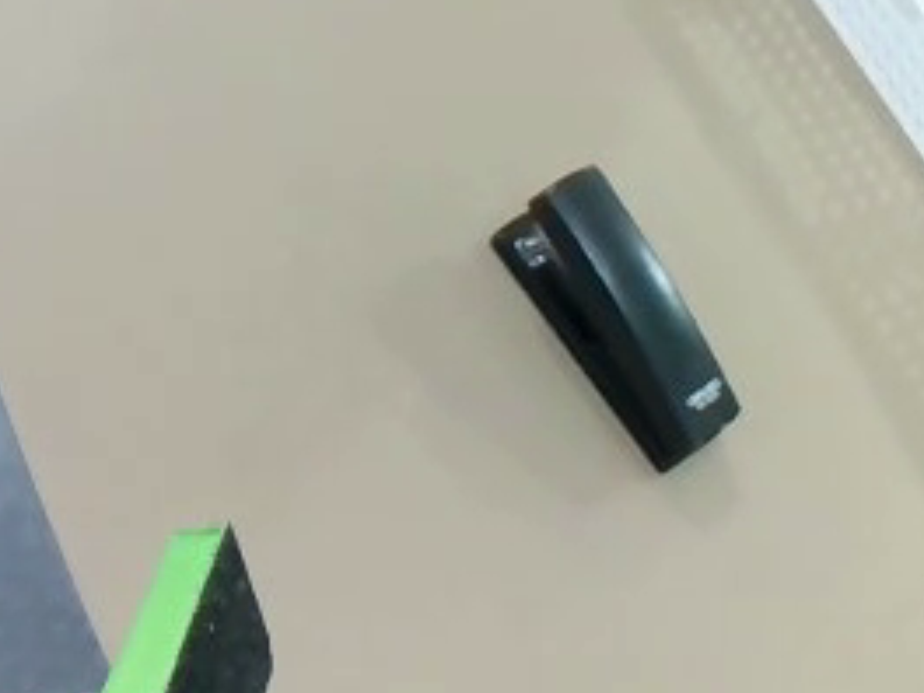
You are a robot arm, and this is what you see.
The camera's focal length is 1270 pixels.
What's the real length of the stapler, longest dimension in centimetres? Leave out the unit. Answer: 11.4
